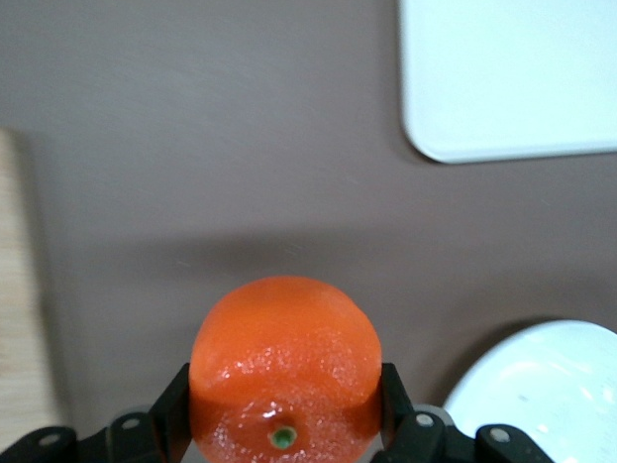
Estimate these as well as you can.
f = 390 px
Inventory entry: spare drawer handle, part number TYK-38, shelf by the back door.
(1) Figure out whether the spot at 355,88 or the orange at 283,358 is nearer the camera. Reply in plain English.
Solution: The orange at 283,358 is nearer.
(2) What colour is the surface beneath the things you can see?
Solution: The surface is grey.
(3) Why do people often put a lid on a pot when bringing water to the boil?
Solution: A lid keeps the heat in, so the water boils sooner.
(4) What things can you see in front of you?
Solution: I can see a fruit between black gripper fingers, a pale flat item with a rounded corner, a white rounded item, and a light wooden-looking edge on a grey surface.
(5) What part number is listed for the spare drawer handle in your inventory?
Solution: The spare drawer handle's part number is TYK-38.
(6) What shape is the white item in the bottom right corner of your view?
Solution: Round, like a disc
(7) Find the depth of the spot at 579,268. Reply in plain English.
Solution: It's 0.344 meters away.
